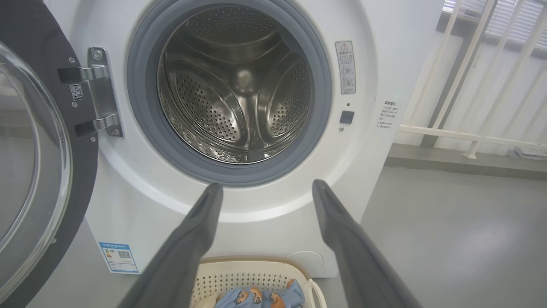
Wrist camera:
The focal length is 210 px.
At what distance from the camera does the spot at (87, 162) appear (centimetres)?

Somewhere near 30.3 centimetres.

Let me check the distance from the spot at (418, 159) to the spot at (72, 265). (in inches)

Just about 65.5 inches.

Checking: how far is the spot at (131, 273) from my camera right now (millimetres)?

Somewhere near 503 millimetres.

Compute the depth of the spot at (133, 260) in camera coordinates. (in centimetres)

I'd say 48.0 centimetres.

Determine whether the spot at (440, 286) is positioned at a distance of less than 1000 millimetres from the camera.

Yes

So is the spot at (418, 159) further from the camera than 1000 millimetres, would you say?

Yes

